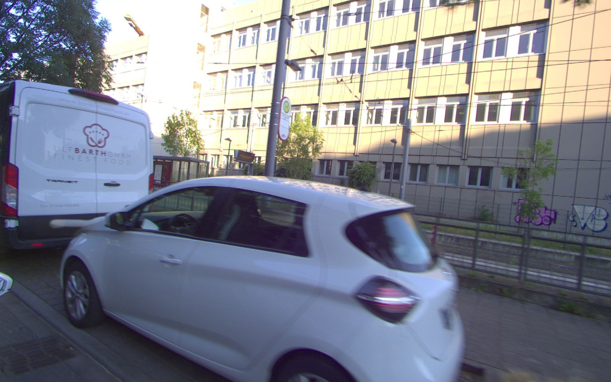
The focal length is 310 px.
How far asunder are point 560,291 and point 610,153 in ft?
69.1

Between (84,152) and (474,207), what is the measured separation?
80.0 ft

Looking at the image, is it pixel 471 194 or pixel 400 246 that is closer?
pixel 400 246

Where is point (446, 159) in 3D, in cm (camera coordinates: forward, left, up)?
(2438, -1088, 296)

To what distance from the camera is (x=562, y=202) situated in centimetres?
2052

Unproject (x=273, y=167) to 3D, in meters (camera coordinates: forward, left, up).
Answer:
(8.48, 0.89, 0.82)

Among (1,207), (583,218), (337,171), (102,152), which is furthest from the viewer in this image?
(337,171)

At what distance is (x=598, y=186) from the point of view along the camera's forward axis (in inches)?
773

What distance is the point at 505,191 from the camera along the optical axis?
876 inches

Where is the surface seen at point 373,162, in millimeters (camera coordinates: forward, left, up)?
(27737, -5917, 3174)

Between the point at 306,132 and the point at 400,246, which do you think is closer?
the point at 400,246

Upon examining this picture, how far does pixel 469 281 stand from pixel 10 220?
6.80 m

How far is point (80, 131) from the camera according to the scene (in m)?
4.44

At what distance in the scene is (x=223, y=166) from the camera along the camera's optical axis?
37.8 meters

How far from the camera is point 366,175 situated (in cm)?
2490

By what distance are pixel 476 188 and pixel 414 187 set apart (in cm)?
448

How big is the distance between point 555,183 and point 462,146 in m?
6.23

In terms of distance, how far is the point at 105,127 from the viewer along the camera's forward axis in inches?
186

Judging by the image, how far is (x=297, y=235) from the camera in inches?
108

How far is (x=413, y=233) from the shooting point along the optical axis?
8.14 ft

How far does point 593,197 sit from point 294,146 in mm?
19688

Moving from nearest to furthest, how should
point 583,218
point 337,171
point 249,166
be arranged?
point 583,218, point 249,166, point 337,171

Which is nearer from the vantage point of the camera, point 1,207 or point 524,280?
point 1,207
